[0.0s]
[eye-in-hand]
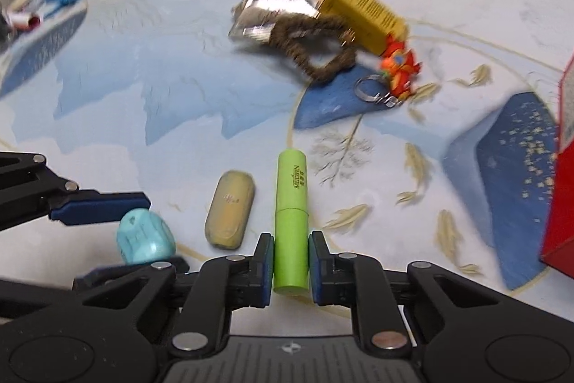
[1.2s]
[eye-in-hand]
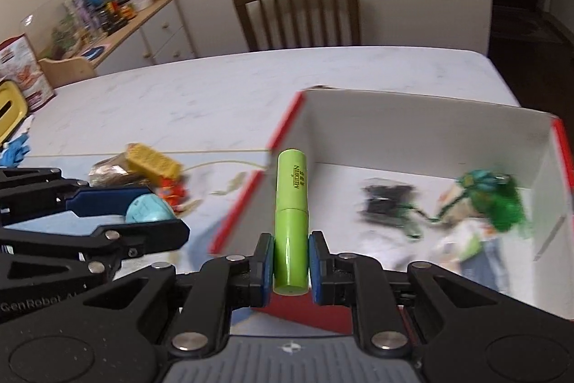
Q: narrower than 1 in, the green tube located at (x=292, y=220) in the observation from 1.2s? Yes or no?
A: Yes.
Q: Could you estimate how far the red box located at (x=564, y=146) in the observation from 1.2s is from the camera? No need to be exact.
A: The red box located at (x=564, y=146) in the observation from 1.2s is at a depth of 9 in.
